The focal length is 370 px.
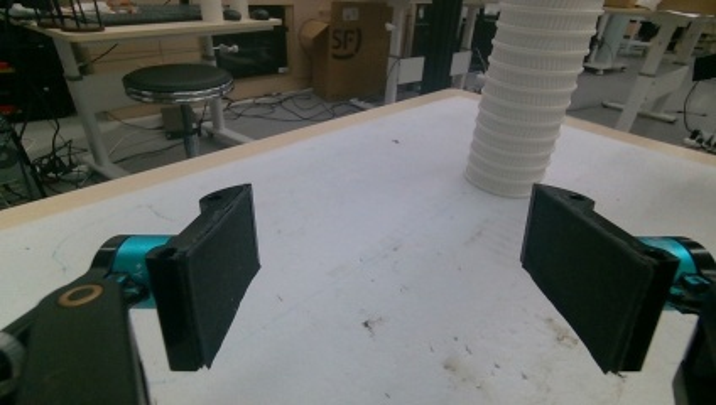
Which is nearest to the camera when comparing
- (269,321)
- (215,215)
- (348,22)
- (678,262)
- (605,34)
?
(678,262)

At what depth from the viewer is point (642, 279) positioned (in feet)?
0.210

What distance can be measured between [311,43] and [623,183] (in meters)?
2.573

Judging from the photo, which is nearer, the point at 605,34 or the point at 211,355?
the point at 211,355

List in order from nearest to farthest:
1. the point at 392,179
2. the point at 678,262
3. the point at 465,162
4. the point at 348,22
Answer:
the point at 678,262 < the point at 392,179 < the point at 465,162 < the point at 348,22

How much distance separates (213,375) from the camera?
18.6 centimetres

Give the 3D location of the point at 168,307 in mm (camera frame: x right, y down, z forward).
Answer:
(-36, 20, 70)

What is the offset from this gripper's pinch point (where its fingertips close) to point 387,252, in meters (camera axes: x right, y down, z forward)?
(0.013, 0.030, 0.165)

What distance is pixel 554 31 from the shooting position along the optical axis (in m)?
0.278

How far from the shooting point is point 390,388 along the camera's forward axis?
7.31 inches

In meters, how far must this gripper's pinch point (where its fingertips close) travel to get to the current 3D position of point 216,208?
0.051

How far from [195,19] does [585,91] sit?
3445 millimetres

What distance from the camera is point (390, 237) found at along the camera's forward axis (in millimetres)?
295

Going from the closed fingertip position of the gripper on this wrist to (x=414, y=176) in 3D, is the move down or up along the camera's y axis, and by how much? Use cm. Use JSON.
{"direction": "up", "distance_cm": 3.5}

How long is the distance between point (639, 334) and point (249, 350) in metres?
0.182

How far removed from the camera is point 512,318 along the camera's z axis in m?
0.229

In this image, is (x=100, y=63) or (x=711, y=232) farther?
(x=100, y=63)

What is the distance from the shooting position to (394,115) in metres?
0.550

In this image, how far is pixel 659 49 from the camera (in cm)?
226.6

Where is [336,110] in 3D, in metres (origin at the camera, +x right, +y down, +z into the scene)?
(-0.148, -0.638, 2.540)

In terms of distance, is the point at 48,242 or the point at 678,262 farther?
the point at 48,242

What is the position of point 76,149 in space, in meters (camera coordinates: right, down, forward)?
(-1.333, -0.253, 1.721)

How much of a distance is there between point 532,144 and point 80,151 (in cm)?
202.1

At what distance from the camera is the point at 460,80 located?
2.809 metres

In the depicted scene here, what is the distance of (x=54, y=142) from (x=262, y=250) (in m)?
2.119

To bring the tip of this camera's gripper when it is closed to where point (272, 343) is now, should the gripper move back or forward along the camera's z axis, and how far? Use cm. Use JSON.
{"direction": "forward", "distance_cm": 9.2}

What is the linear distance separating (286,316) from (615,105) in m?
3.749
